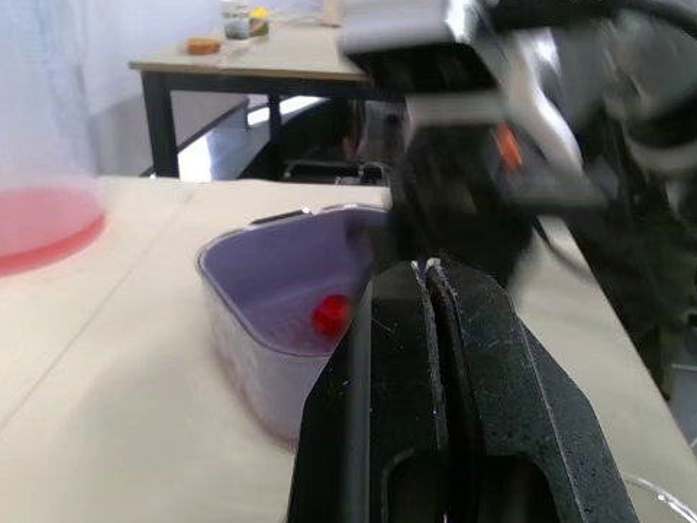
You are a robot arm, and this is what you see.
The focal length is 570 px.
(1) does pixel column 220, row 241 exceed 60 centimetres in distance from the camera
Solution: Nope
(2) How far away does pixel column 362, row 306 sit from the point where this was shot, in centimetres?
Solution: 7.6 centimetres
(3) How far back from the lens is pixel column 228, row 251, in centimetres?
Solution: 38.5 centimetres
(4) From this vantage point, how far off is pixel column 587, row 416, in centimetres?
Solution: 6.2 centimetres
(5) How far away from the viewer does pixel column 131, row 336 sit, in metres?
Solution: 0.414 metres
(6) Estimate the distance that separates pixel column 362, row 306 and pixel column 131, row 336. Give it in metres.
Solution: 0.376 metres
